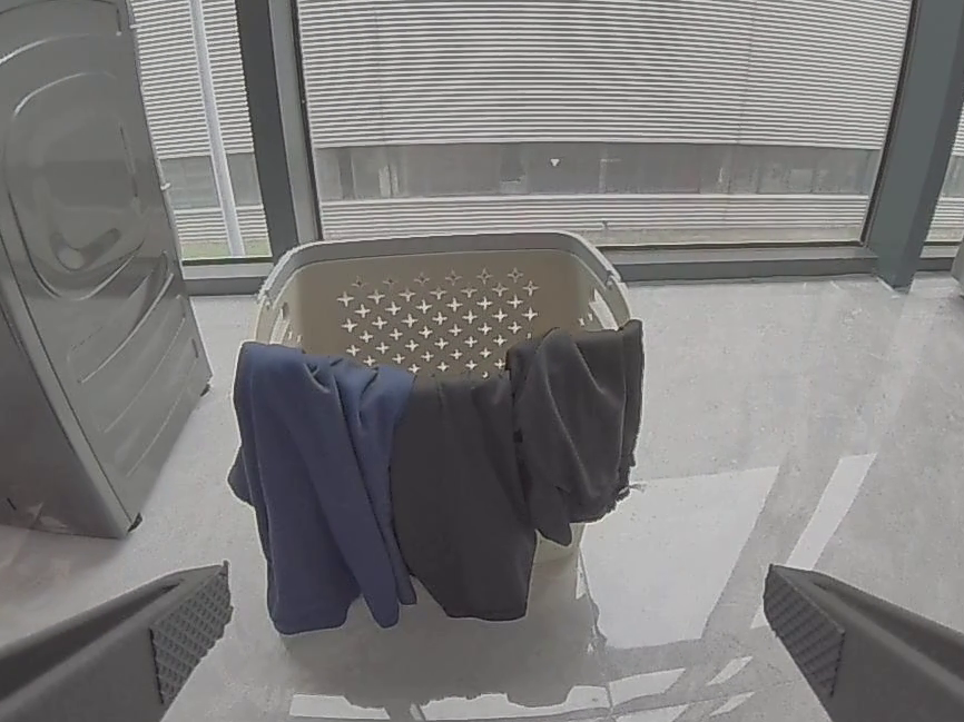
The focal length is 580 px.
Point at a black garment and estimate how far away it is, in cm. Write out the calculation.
Position in the image: (521, 452)
Edges: (391, 470), (629, 470)
Span in pixels = 629 - 391 = 238 px
Physical span ≈ 22.5 cm
Depth = focal length · physical span / span in pixels = 580 · 22.5 / 238 = 54.8 cm
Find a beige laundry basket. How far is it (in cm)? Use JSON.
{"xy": [425, 303], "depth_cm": 76.1}
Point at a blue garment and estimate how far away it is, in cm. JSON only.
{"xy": [314, 463], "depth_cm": 49.6}
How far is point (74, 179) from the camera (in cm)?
60.9
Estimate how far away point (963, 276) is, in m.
1.23
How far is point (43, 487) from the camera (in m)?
0.63
